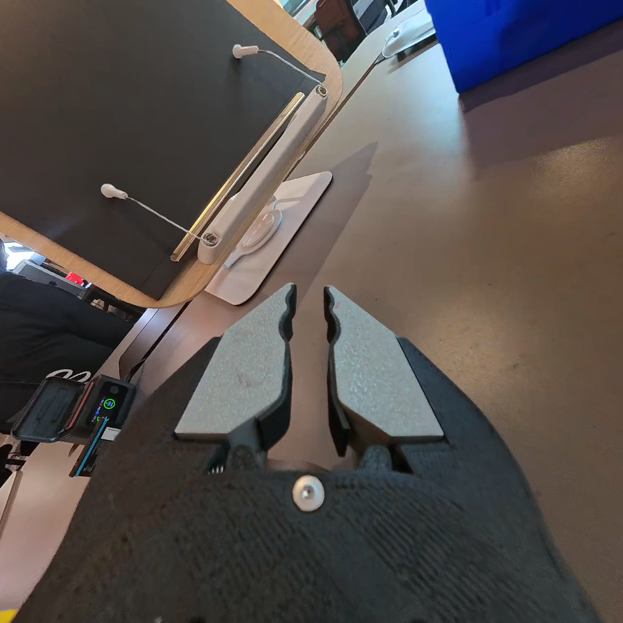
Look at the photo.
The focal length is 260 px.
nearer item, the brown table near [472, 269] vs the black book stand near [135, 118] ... The brown table
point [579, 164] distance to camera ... 161 millimetres
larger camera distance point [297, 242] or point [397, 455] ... Point [297, 242]
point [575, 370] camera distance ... 115 millimetres
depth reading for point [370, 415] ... 68 millimetres
